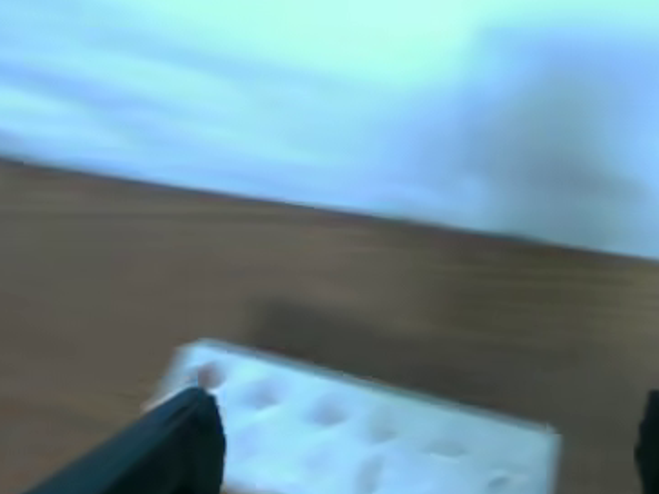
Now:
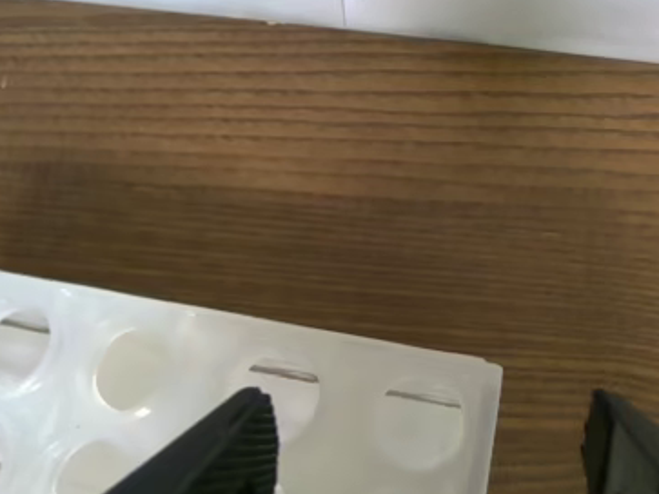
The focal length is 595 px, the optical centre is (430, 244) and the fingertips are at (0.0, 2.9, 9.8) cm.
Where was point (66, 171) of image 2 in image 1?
[290, 310]
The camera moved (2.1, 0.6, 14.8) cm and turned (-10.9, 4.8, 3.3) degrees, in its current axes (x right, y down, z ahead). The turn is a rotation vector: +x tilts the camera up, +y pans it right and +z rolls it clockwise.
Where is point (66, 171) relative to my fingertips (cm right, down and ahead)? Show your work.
Match in image 1: (290, 310)
Lens distortion: small
Without the rotation = (290, 310) rotated by (10.9, -4.8, -3.3) degrees = (238, 206)
Shift in x = 238 − 66 = 172 px
Pixels from centre = 238 − 430 = -192 px
Depth = (focal length × move right − pixels from centre × move ahead) ÷ shift = (595 × 2.1 − (-192) × 14.8) ÷ 172 = (1249.5 − (-2841.6)) ÷ 172 = 4091.1 ÷ 172 = 23.8 cm
Right of the camera ≈ -14.7 cm
Down from the camera ≈ -3.0 cm
Offset = (right, down, depth) − fingertips = (-14.7, -3.0, 23.8) − (0.0, 2.9, 9.8) = (-14.7, -5.9, 14.0) cm
Would closing now pinch that exact spot? no
